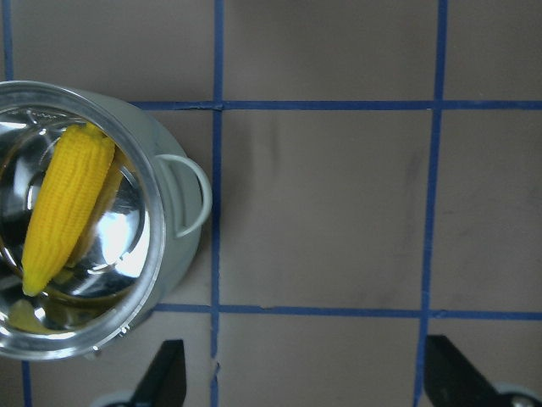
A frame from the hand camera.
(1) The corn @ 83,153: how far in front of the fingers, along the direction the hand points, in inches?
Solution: 8.4 inches.
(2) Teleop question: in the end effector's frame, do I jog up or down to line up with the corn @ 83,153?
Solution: Move up.
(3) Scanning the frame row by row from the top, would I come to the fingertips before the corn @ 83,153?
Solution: No.
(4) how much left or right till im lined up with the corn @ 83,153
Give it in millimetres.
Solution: Close to 191 millimetres left.
